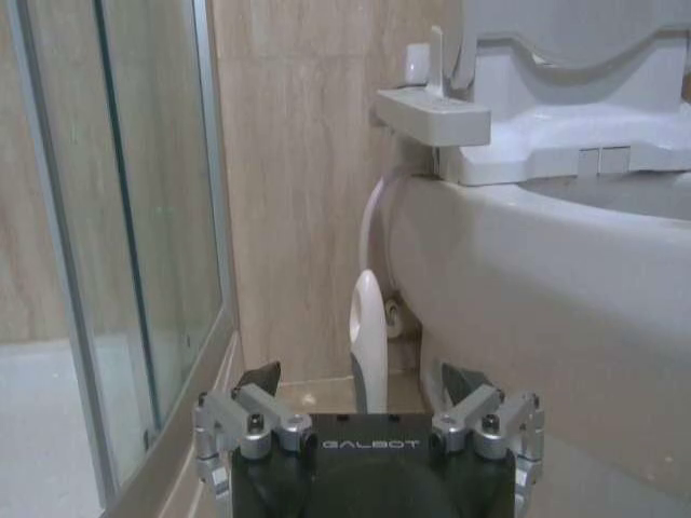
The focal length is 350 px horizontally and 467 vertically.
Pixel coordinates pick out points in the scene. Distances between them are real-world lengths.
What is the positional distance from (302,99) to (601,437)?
27.34 inches

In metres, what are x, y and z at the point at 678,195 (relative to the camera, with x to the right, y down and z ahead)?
(0.476, -0.070, 0.494)

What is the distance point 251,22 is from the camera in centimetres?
73.8

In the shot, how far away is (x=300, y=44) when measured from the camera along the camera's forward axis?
0.759 meters

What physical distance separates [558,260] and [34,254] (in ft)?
3.250

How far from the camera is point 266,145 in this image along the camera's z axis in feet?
2.618

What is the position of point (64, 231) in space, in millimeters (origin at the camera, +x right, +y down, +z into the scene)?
(-277, -21, 340)

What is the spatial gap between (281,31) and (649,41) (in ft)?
2.117

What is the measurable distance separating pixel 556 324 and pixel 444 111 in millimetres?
194

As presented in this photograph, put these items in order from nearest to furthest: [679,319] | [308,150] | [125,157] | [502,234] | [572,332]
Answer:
[679,319] → [572,332] → [502,234] → [125,157] → [308,150]

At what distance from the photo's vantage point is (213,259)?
0.739 metres

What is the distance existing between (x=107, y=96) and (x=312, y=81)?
45.8cm

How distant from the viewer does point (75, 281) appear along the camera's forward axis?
360 mm

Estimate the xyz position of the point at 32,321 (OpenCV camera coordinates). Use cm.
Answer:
(-71.3, 10.3, 78.9)

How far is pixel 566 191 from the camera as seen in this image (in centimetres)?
50.4

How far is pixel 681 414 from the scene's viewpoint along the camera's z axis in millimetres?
279

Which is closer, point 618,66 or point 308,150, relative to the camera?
point 618,66

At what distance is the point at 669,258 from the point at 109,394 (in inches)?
21.73

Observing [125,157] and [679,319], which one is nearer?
[679,319]

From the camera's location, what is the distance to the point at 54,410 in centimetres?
69.2

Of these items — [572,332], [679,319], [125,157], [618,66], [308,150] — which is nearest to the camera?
[679,319]

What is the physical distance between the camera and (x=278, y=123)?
2.589 feet

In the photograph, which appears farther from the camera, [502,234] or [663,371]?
[502,234]
